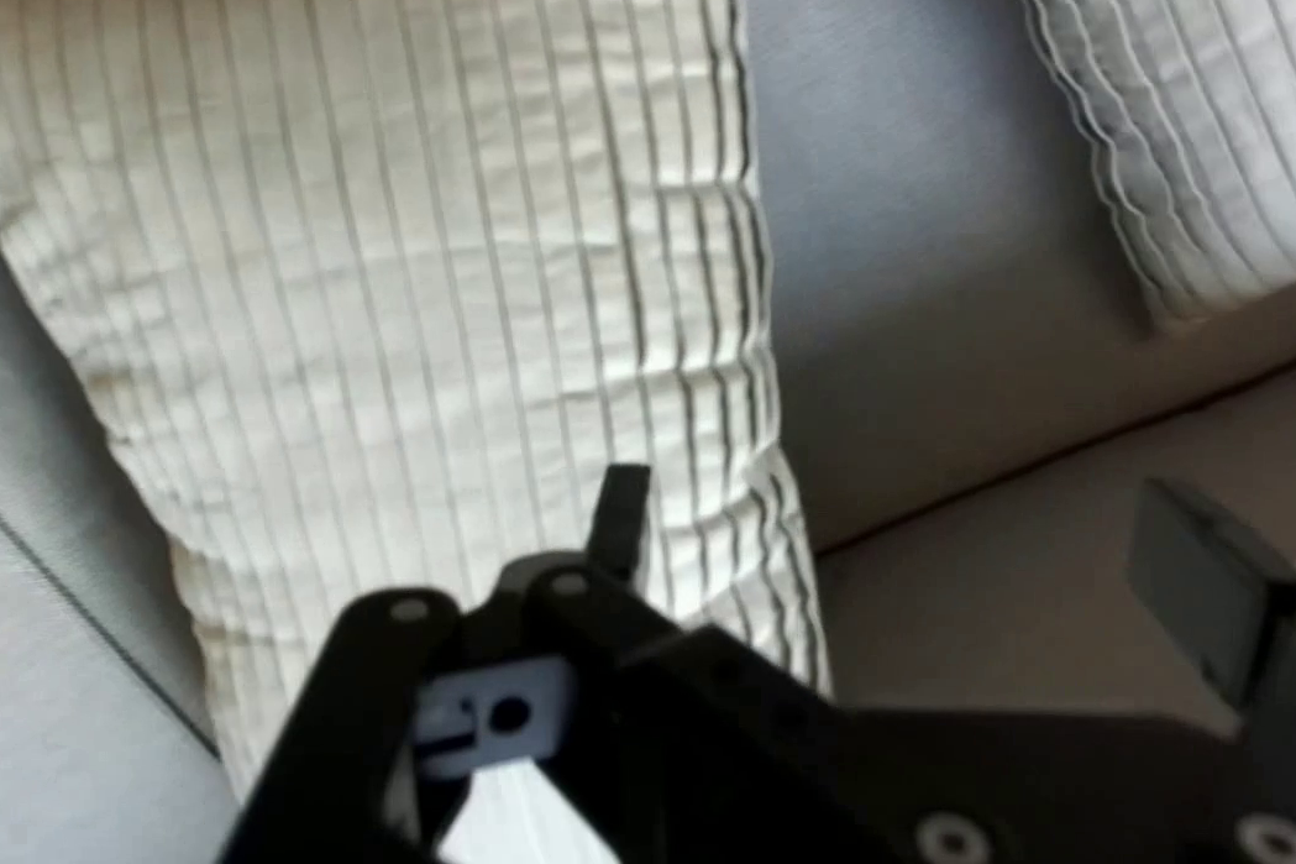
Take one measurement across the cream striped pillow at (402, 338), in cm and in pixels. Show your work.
Actual size: about 22.5 cm
Edges: (83, 380), (768, 290)
Size in the image = sqrt((768 - 83)^2 + (380 - 290)^2) = 691 px
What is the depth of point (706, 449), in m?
0.284
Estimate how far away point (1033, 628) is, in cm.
39.2
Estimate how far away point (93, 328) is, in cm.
28.6
